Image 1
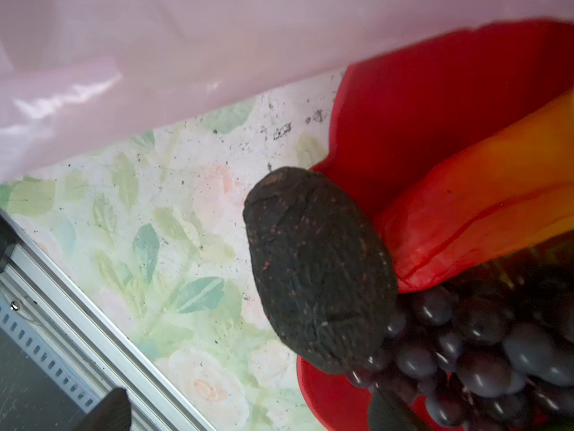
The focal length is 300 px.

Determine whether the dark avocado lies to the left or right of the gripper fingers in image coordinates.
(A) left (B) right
B
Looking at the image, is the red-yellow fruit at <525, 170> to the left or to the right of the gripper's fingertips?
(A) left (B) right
B
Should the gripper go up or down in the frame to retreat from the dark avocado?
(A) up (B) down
B
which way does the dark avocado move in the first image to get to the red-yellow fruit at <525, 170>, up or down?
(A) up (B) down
A
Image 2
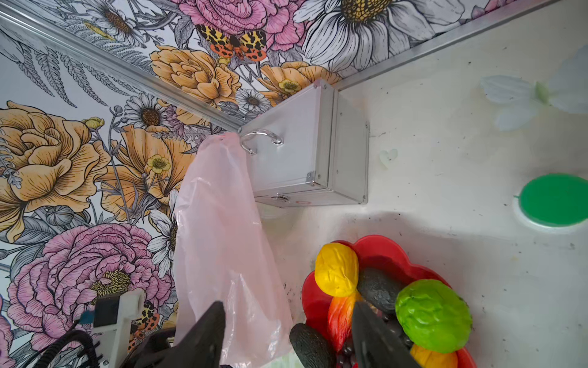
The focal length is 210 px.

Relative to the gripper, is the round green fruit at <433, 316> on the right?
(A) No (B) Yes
B
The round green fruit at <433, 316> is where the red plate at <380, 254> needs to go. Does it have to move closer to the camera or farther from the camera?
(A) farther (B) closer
B
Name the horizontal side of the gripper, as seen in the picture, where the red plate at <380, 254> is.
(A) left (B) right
B
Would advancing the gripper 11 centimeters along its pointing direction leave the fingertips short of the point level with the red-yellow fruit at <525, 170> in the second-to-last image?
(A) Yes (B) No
B
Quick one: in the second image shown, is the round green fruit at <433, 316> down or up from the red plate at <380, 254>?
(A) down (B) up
A
